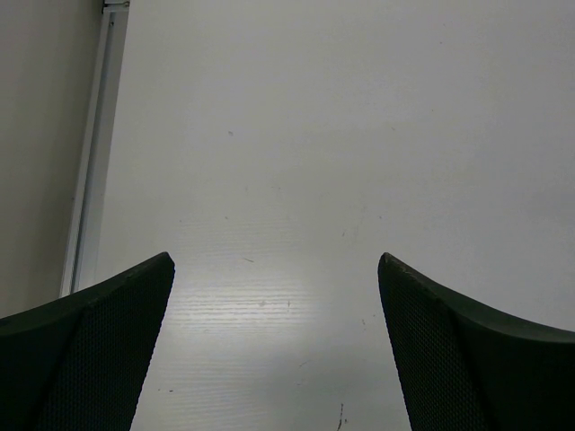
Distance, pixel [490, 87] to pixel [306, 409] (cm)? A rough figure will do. The straight-line distance between pixel [490, 87] and pixel [306, 409] is 48 centimetres.
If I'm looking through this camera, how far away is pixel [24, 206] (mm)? Pixel [24, 206] is at a depth of 390 millimetres.
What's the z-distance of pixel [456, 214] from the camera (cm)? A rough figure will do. Pixel [456, 214] appears at a camera distance of 43 centimetres.
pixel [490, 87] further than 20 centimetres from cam Yes
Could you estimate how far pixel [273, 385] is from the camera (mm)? Pixel [273, 385] has a depth from the camera of 364 millimetres.
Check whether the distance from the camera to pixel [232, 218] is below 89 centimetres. Yes
